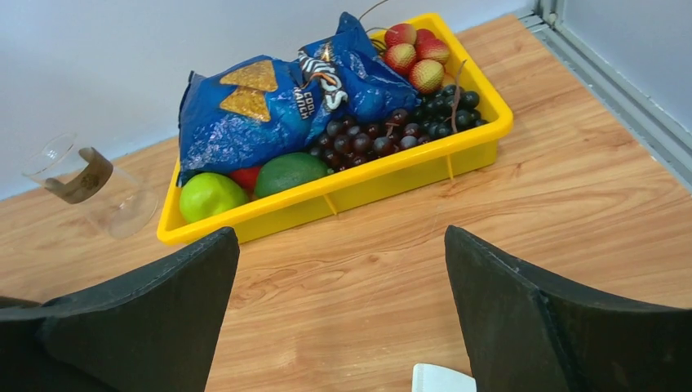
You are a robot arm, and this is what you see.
Need the farther of the spot at pixel (401, 305) and the spot at pixel (17, 68) from the camera. Tell me briefly. Answer: Farther: the spot at pixel (17, 68)
Tell me if the spot at pixel (154, 374) is farther away than the spot at pixel (128, 104). (Y/N) Answer: N
For this image, determine the depth of the spot at pixel (452, 376). Tell me briefly. Answer: Roughly 0.253 metres from the viewpoint.
Q: distance between the spot at pixel (401, 305) and the spot at pixel (460, 201)? Tell me briefly. Answer: Around 0.118 metres, point to point.
Say the depth of the spot at pixel (460, 201). Tell me briefly. Answer: Maybe 0.343 metres.
Guess how far the spot at pixel (513, 69) is from the lens. Tell me briefly. Answer: It's roughly 0.431 metres from the lens.
How far is the spot at pixel (452, 376) located from the spot at pixel (513, 69)? Tell me briefly. Answer: Somewhere around 0.363 metres.
